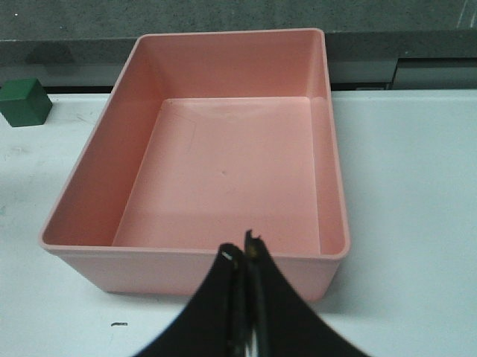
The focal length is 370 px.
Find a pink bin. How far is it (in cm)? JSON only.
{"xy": [211, 146], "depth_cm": 47.9}
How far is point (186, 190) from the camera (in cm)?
43.3
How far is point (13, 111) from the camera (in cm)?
52.2
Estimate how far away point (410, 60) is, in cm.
50.0
